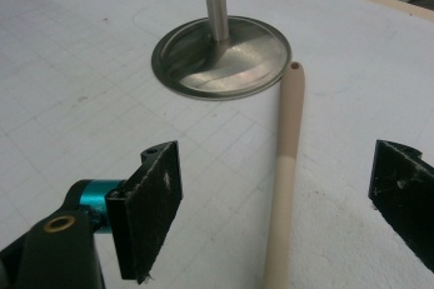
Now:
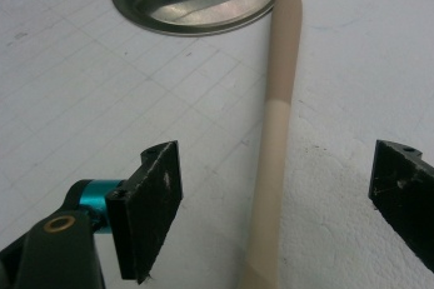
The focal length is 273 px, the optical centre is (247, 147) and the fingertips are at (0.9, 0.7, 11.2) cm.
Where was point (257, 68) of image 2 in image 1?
[269, 127]
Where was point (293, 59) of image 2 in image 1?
[298, 120]
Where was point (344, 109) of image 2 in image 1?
[339, 161]
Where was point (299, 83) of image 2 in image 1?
[303, 140]
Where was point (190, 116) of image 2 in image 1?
[216, 167]
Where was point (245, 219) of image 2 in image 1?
[261, 250]
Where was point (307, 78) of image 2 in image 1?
[309, 136]
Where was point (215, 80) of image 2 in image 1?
[236, 137]
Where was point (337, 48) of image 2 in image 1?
[333, 111]
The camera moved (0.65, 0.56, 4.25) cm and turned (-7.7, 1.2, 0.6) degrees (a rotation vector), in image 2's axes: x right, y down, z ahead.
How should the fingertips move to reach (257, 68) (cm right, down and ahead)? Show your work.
Match in image 1: (269, 127)
Lens distortion: small
Without the rotation = (269, 127) rotated by (7.7, -1.2, -0.6) degrees = (263, 89)
Parallax in y = 89 − 68 = 21 px
Pixels from centre = 89 − 147 = -58 px
Depth = (focal length × move down − pixels from centre × move ahead) / parallax = (273 × 0.56 − (-58) × 4.25) / 21 = (152.88 − (-246.5)) / 21 = 399.38 / 21 = 19.0 cm
Right of the camera = (x − centre x) × depth / focal length = (257 − 247) × 19.0 / 273 = 0.7 cm
Down from the camera = (y − centre y) × depth / focal length = (68 − 147) × 19.0 / 273 = -5.5 cm
Offset = (right, down, depth) − fingertips = (0.7, -5.5, 19.0) − (0.9, 0.7, 11.2) = (-0.2, -6.2, 7.8) cm
Between the fingers? no
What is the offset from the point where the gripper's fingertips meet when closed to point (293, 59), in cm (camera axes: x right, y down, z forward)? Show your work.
Match in image 1: (298, 120)
Lens distortion: small
Without the rotation = (298, 120) rotated by (7.7, -1.2, -0.6) degrees = (293, 82)
Parallax in y = 82 − 59 = 23 px
Pixels from centre = 82 − 147 = -65 px
Depth = (focal length × move down − pixels from centre × move ahead) / parallax = (273 × 0.56 − (-65) × 4.25) / 23 = (152.88 − (-276.25)) / 23 = 429.13 / 23 = 18.7 cm
Right of the camera = (x − centre x) × depth / focal length = (293 − 247) × 18.7 / 273 = 3.2 cm
Down from the camera = (y − centre y) × depth / focal length = (59 − 147) × 18.7 / 273 = -6.0 cm
Offset = (right, down, depth) − fingertips = (3.2, -6.0, 18.7) − (0.9, 0.7, 11.2) = (2.3, -6.7, 7.5) cm
Between the fingers? no
